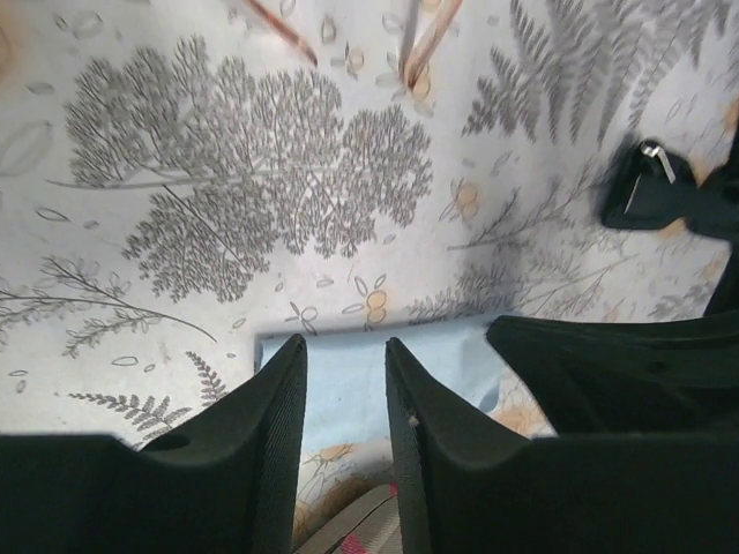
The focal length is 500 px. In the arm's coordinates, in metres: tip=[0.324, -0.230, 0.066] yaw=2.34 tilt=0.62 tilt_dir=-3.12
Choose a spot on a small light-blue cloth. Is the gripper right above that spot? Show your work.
Small light-blue cloth: pixel (346, 418)
Spot straight below the gripper: (284, 274)
Offset right in the image ≈ 0.027 m
Offset up in the image ≈ -0.082 m
Image right, in the arm's axes = (cos(yaw), sin(yaw)) = (cos(2.34), sin(2.34)) = (-0.696, 0.718)
Image up, in the arm's axes = (-sin(yaw), cos(yaw)) = (-0.718, -0.696)
Move = offset right × image right + offset up × image up = 0.027 × (-0.696, 0.718) + (-0.082) × (-0.718, -0.696) = (0.040, 0.076) m
New position = tip + move = (0.324, -0.230) + (0.040, 0.076) = (0.364, -0.154) m
Distance to move = √(0.040² + 0.076²) = 0.086 m
Lined up (within 0.02 m)? 0.086 ≥ 0.02, so no
